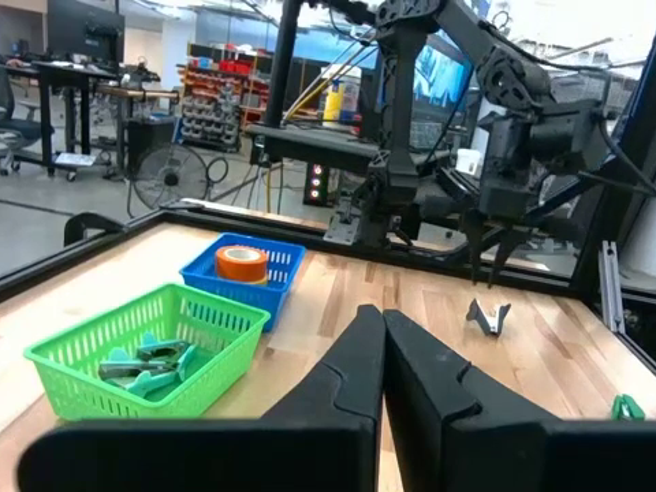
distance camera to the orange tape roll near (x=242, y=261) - 20.4 inches
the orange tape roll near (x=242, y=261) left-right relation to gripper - left
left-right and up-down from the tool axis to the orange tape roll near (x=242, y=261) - left: 5.0 inches and down: 5.3 inches
